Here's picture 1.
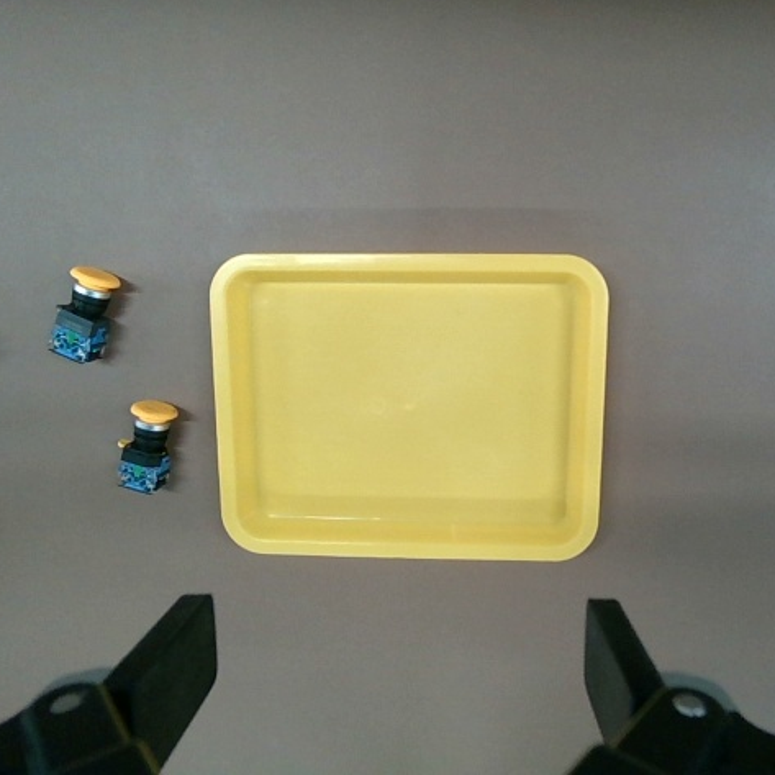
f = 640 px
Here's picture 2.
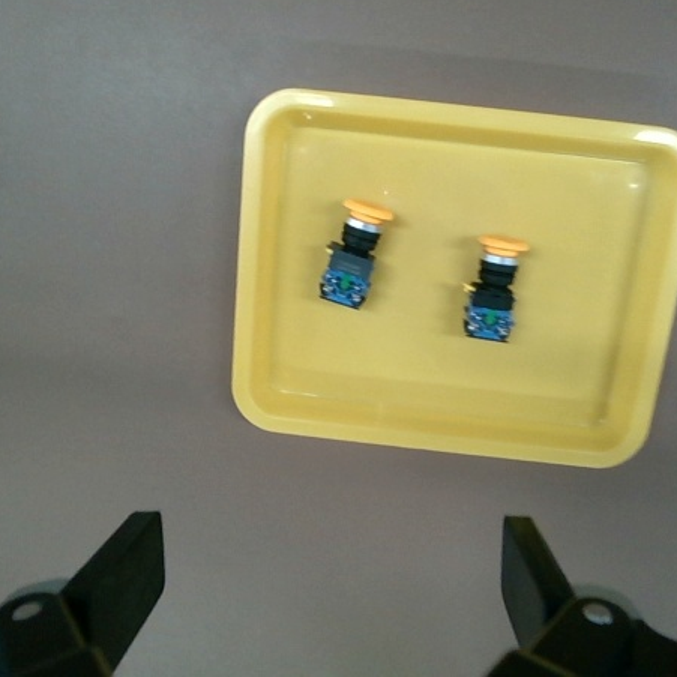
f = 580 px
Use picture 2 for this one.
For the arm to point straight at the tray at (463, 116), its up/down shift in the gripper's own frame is 6.9 inches up.
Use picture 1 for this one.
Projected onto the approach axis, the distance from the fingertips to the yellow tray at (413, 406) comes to 16.0 inches.
